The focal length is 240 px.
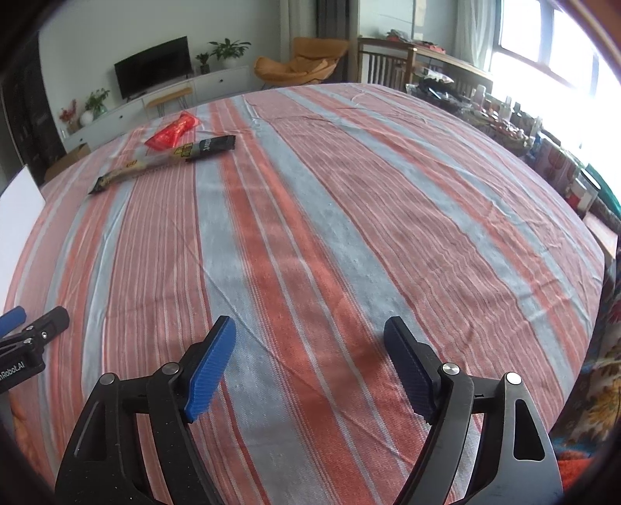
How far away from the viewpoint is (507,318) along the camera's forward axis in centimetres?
11.6

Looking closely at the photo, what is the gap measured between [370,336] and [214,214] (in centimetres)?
14.7

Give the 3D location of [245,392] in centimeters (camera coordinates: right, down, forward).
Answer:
(-3.0, 6.5, 10.0)

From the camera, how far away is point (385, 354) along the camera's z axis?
0.11m

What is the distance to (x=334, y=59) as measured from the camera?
1629 millimetres

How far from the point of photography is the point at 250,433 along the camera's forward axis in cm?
8.7

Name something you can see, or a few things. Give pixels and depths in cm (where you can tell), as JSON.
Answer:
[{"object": "long yellow-and-black packet", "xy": [162, 163], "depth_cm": 23.7}, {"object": "cluttered side table", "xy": [485, 109]}, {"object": "small red packet", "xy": [170, 134], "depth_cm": 26.3}]

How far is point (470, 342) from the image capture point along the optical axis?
0.11 metres

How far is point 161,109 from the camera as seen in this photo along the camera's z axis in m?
1.83

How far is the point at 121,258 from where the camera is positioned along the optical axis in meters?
0.15

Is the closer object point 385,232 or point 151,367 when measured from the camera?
point 151,367

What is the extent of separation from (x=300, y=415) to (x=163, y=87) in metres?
2.97

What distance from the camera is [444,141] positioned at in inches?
11.12

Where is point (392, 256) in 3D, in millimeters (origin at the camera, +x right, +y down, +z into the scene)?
(56, 0, 151)

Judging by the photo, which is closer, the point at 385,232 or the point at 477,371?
the point at 477,371

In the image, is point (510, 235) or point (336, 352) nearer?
point (336, 352)

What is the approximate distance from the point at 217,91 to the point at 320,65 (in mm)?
1250

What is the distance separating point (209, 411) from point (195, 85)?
2.79m
